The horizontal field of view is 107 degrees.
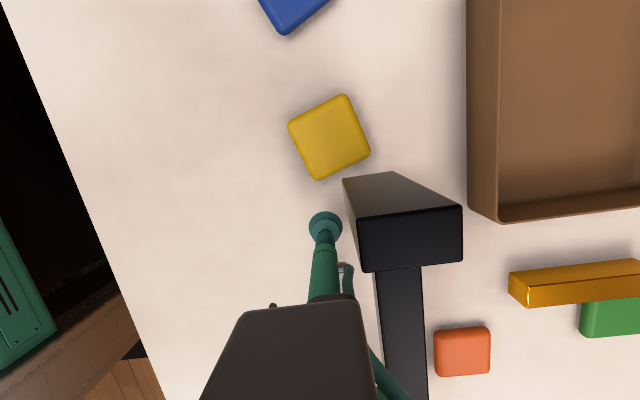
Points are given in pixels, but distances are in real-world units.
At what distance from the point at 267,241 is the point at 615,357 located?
1.580 feet

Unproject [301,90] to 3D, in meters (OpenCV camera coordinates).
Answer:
(-0.019, -0.112, 0.245)

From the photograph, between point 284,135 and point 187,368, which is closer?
point 284,135

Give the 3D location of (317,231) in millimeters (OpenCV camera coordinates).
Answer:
(-2, 28, 214)

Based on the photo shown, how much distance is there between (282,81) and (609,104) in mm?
327

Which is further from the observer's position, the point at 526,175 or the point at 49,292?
the point at 49,292

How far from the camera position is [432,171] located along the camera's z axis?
0.261 m

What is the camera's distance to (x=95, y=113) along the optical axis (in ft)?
0.842

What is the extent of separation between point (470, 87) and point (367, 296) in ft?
0.842

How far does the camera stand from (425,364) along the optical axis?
16.9cm

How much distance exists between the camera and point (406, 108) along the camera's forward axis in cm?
24.6

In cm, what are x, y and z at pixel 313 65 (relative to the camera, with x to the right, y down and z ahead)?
(-0.7, -13.5, 23.8)

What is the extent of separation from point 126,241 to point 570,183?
0.515m

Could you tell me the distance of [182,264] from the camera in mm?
300

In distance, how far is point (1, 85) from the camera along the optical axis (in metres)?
0.889

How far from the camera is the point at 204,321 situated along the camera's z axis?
32.0 centimetres

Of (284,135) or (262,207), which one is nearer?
(284,135)

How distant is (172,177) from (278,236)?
138mm

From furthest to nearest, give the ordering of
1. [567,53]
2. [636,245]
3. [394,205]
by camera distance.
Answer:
[636,245] > [567,53] > [394,205]

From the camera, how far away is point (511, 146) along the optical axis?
0.249 meters

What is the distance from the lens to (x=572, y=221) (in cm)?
27.1

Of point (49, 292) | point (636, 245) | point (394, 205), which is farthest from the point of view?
point (49, 292)

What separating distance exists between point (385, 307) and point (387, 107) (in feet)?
0.625
